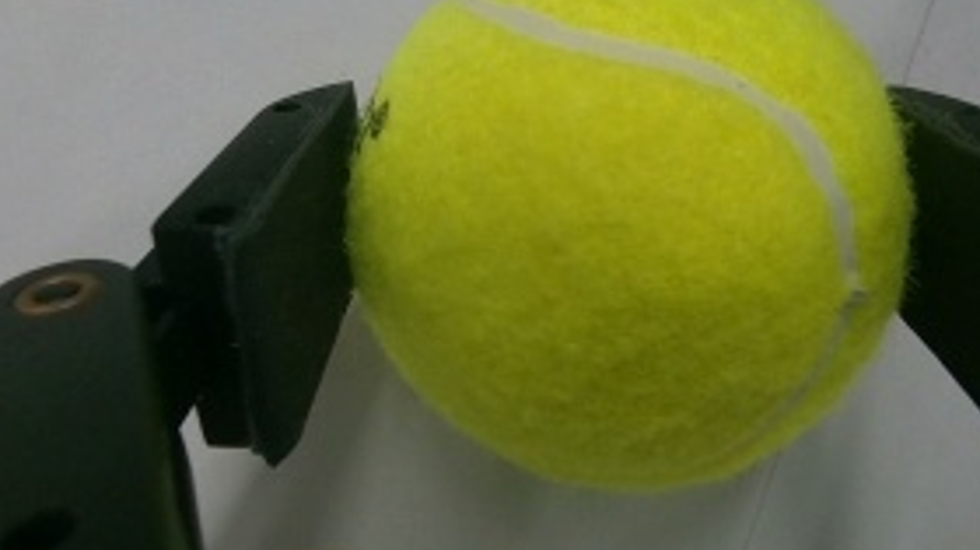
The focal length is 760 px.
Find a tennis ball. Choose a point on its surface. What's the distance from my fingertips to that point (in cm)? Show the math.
Where the fingertips would meet: pixel (600, 170), depth ≈ 10.8 cm
Tennis ball: pixel (631, 211), depth ≈ 6.1 cm
Ahead = object depth − fingertip depth = 6.1 − 10.8 = -4.7 cm
Right of the fingertips ≈ 0.1 cm
Down from the fingertips ≈ 0.5 cm
Distance = √(ahead² + right² + down²) = √((-4.7)² + 0.1² + 0.5²) = 4.7 cm
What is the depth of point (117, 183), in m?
0.114
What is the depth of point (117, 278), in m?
0.073
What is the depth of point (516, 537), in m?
0.108
